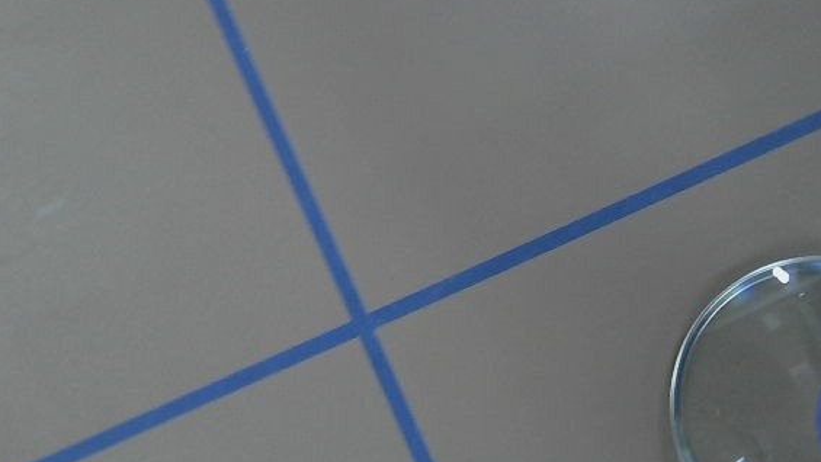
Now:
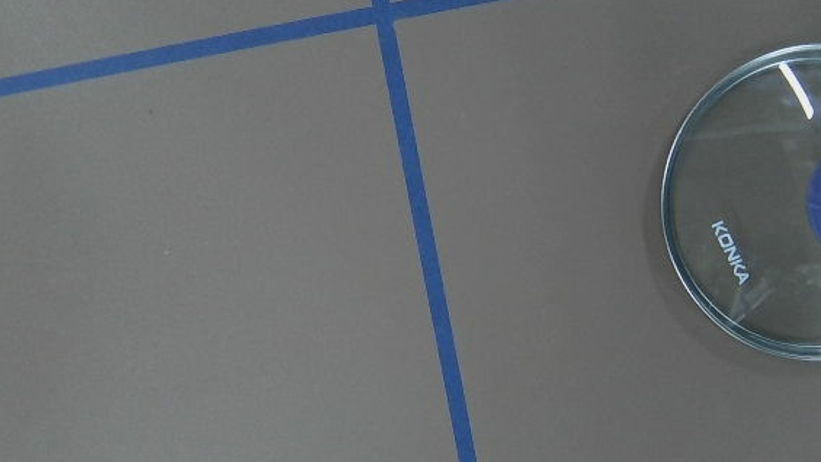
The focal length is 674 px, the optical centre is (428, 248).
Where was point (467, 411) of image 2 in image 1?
out of view
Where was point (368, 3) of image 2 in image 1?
[347, 319]
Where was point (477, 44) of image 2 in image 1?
[458, 332]
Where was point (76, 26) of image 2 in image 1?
[77, 405]
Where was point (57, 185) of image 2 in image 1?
out of view
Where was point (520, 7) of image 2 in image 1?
[491, 289]
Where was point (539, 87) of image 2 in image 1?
[528, 359]
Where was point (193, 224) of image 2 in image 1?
out of view
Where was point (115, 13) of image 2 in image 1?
[112, 384]
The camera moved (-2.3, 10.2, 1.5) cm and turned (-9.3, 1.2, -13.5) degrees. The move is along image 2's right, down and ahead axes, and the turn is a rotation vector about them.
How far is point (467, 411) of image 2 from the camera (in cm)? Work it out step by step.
Same point in image 1: out of view, so can't triangulate
Depth ≈ 38.8 cm
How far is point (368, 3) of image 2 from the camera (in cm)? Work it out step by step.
Same point in image 1: (347, 319)
Lens distortion: small
Without the rotation = (347, 319) rotated by (9.3, -1.2, 13.5) degrees = (331, 188)
Parallax in y = 188 - 3 = 185 px
Pixels from centre = 188 - 248 = -60 px
Depth = (focal length * move down - pixels from centre * move ahead) / parallax = (674 * 10.2 - (-60) * 1.5) / 185 = (6874.8 - (-90)) / 185 = 6964.8 / 185 = 37.6 cm
